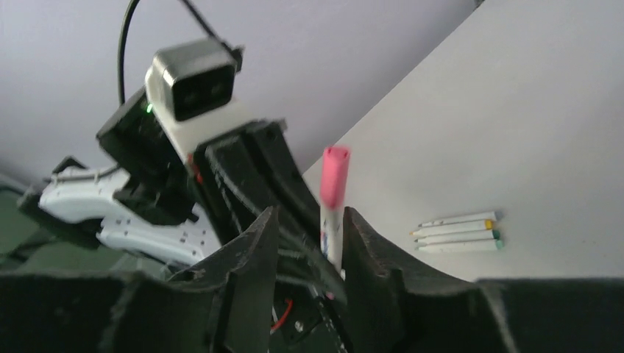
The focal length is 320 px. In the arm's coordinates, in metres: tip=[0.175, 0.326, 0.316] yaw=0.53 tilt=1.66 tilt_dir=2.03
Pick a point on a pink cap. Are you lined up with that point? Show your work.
Pink cap: pixel (336, 154)
Where the gripper would land, going straight down: below the image
Error right in the image: about 0.025 m
Error up in the image: about 0.012 m
Image right, in the arm's axes = (cos(yaw), sin(yaw)) = (cos(0.53), sin(0.53)) = (0.863, 0.506)
Image up, in the arm's axes = (-sin(yaw), cos(yaw)) = (-0.506, 0.863)
Move = error right * image right + error up * image up = 0.025 * (0.863, 0.506) + 0.012 * (-0.506, 0.863) = (0.016, 0.023) m
Target = tip + move = (0.175, 0.326) + (0.016, 0.023) = (0.191, 0.349) m
Length of the move = sqrt(0.016^2 + 0.023^2) = 0.028 m
Lined up (within 0.02 m)? 0.028 >= 0.02, so no
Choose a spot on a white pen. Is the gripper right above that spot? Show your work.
White pen: pixel (482, 224)
Where the gripper would land, going straight down: below the image
Error right in the image: about 0.041 m
Error up in the image: about 0.152 m
Image right, in the arm's axes = (cos(yaw), sin(yaw)) = (cos(0.53), sin(0.53)) = (0.863, 0.506)
Image up, in the arm's axes = (-sin(yaw), cos(yaw)) = (-0.506, 0.863)
Move = error right * image right + error up * image up = 0.041 * (0.863, 0.506) + 0.152 * (-0.506, 0.863) = (-0.042, 0.152) m
Target = tip + move = (0.175, 0.326) + (-0.042, 0.152) = (0.133, 0.478) m
Length of the move = sqrt((-0.042)^2 + 0.152^2) = 0.158 m
Lined up (within 0.02 m)? 0.158 >= 0.02, so no
